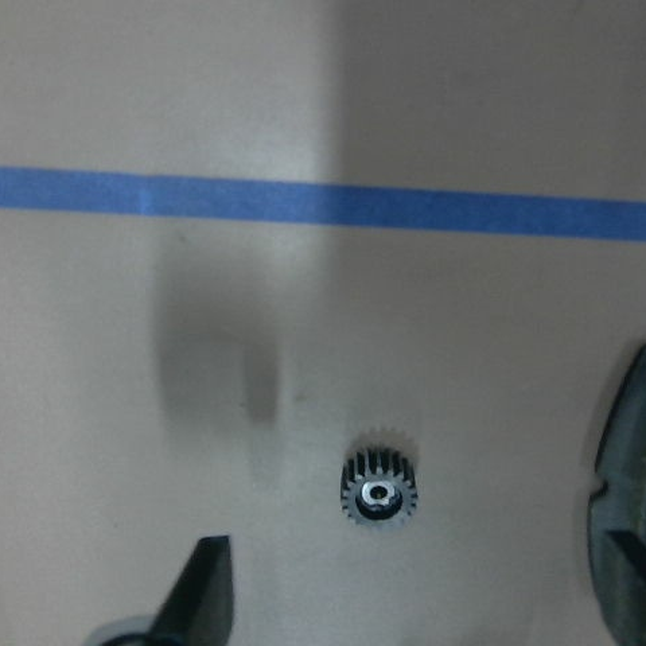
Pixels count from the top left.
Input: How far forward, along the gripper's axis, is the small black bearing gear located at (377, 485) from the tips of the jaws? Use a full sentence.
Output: The forward distance from the fingertips along the approach axis to the small black bearing gear located at (377, 485) is 1.6 cm.
